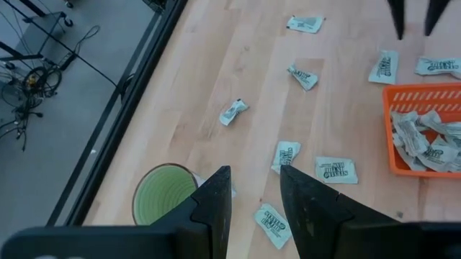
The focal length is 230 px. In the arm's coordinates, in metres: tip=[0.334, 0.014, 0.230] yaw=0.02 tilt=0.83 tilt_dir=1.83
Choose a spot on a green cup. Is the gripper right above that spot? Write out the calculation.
Green cup: at (162, 190)
Spot straight below the gripper: (284, 219)
Error right in the picture ≈ -0.133 m
Error up in the picture ≈ 0.026 m
Picture right, in the arm's axes = (cos(yaw), sin(yaw)) = (cos(0.02), sin(0.02)) = (1.000, 0.020)
Picture up, in the arm's axes = (-sin(yaw), cos(yaw)) = (-0.020, 1.000)
Move = error right × picture right + error up × picture up = -0.133 × (1.000, 0.020) + 0.026 × (-0.020, 1.000) = (-0.134, 0.023) m
Target = tip + move = (0.334, 0.014) + (-0.134, 0.023) = (0.200, 0.037) m
Length of the move = √((-0.134)² + 0.023²) = 0.136 m
Lined up (within 0.02 m)? 0.136 ≥ 0.02, so no
